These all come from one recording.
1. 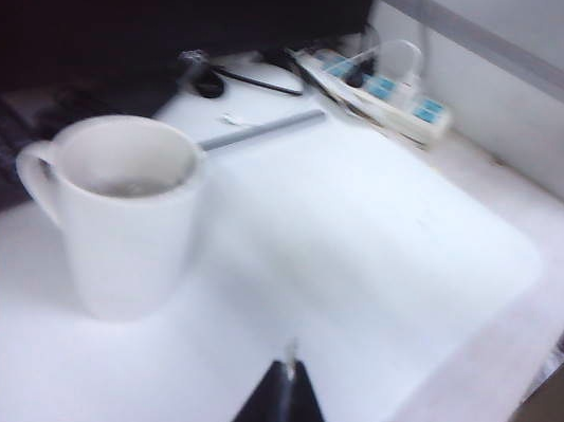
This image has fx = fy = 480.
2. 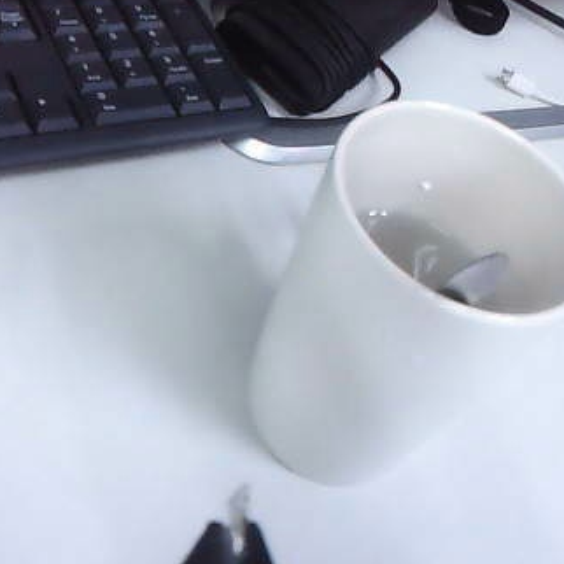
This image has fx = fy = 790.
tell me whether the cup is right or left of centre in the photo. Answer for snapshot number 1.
Left.
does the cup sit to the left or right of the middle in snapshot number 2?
Right.
